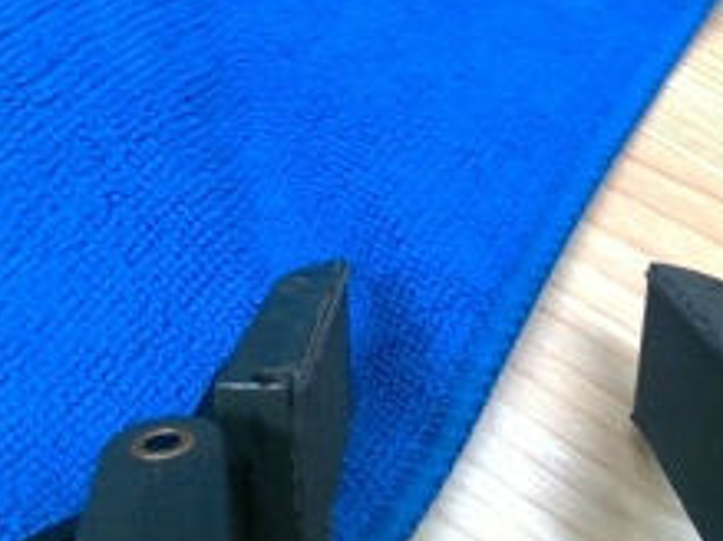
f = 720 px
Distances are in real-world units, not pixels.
Question: What is the direct line distance between the spot at pixel <232, 496> and the spot at pixel <265, 536>?
Answer: Roughly 0.011 m.

Question: i need the depth for the spot at pixel <120, 291>
Answer: Roughly 0.103 m.

Question: Depth reading at the spot at pixel <176, 54>?
Answer: Roughly 0.124 m.

Question: Report the depth value at the spot at pixel <173, 437>.
Answer: Roughly 0.069 m.

Question: Let me check the distance from the spot at pixel <37, 24> to the spot at pixel <173, 437>.
Answer: Roughly 0.087 m.

Question: Estimate how far from the lens the spot at pixel <265, 536> is.
Answer: Roughly 0.071 m.

Question: Which would the camera see as farther away: the spot at pixel <160, 272> or the spot at pixel <37, 24>?
Answer: The spot at pixel <37, 24>.

